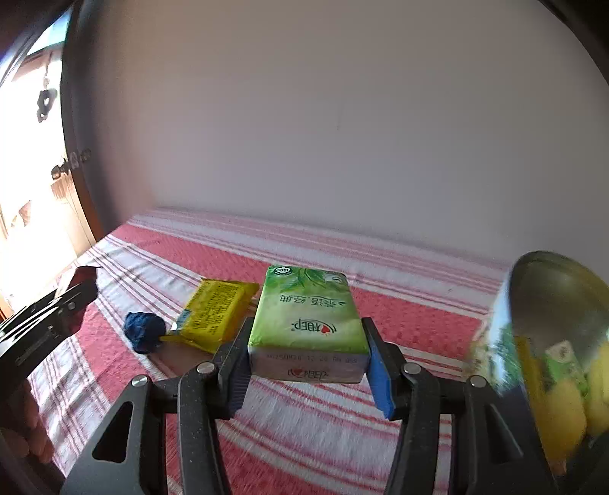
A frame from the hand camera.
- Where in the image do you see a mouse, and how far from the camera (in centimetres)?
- I don't see a mouse.
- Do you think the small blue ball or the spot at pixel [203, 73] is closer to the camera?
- the small blue ball
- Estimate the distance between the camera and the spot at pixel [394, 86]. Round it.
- approx. 18 centimeters
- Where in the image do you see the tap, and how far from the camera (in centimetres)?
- I can't tell, because I don't see any tap.
